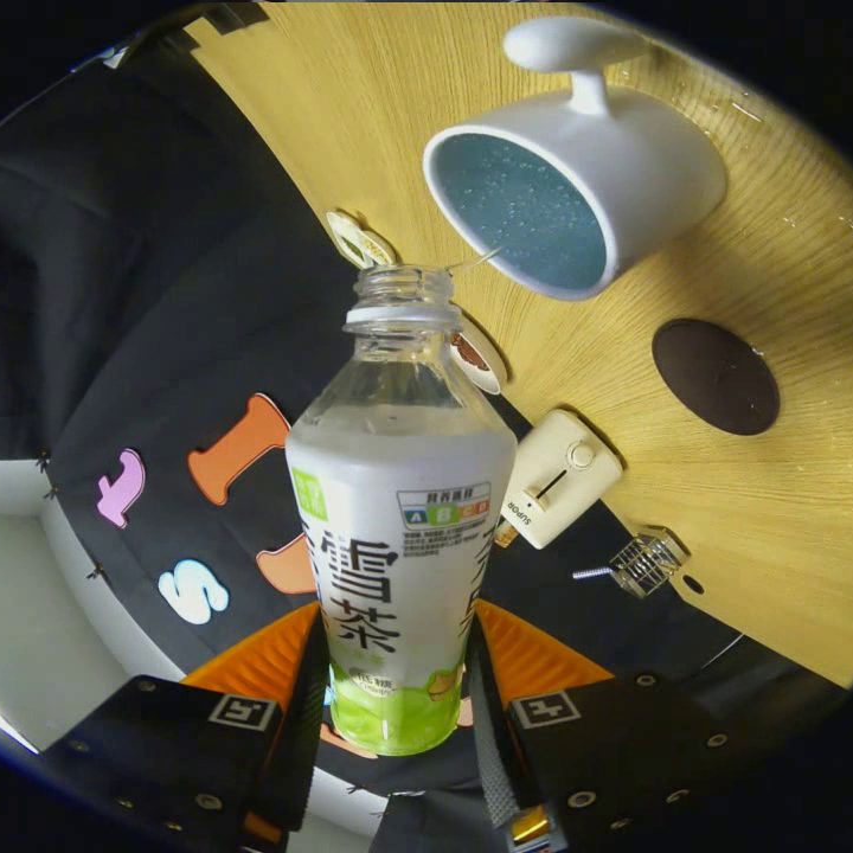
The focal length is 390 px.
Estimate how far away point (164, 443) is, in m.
0.923
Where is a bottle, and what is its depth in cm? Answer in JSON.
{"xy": [401, 440], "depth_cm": 7.9}
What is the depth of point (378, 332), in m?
0.088
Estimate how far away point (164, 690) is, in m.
0.063
